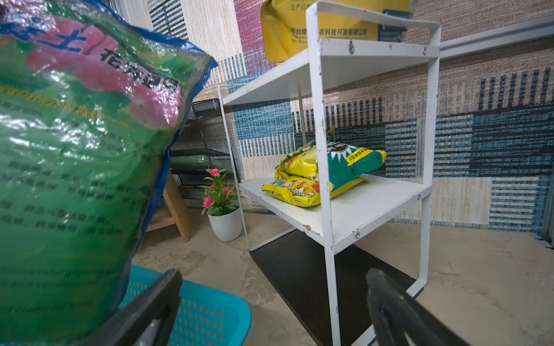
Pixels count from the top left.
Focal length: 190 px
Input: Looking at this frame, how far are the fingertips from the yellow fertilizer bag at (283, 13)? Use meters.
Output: Around 0.218 meters to the yellow fertilizer bag at (283, 13).
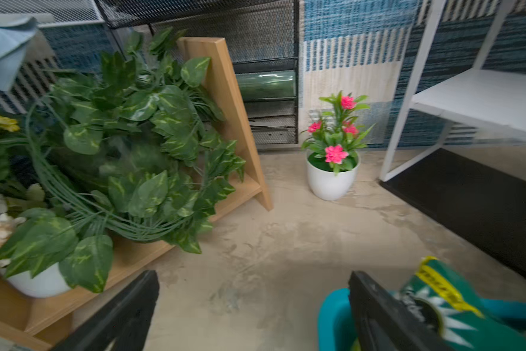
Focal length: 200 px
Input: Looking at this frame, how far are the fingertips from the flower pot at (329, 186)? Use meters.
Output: Around 0.322 meters to the flower pot at (329, 186).
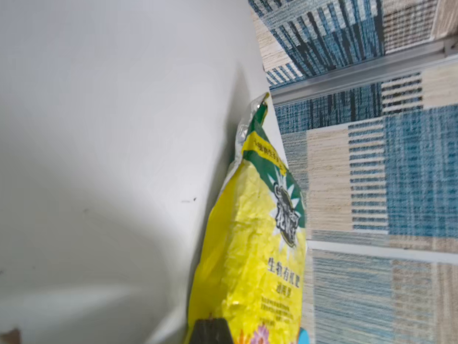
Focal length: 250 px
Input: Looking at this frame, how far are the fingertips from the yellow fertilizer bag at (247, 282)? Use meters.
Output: Around 0.025 meters to the yellow fertilizer bag at (247, 282).
